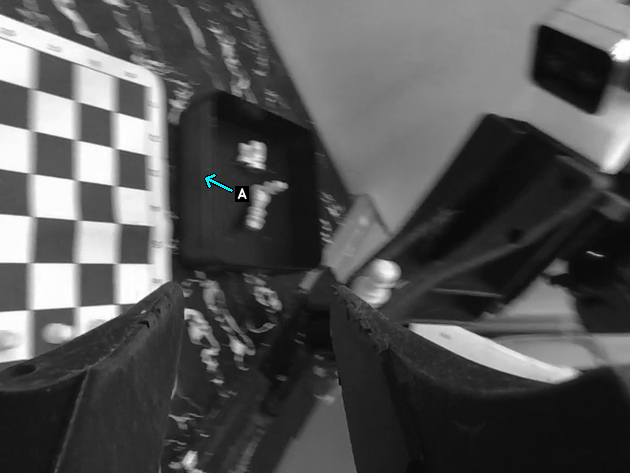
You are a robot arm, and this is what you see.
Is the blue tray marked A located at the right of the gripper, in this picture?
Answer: no
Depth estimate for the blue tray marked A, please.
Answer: 0.417 metres
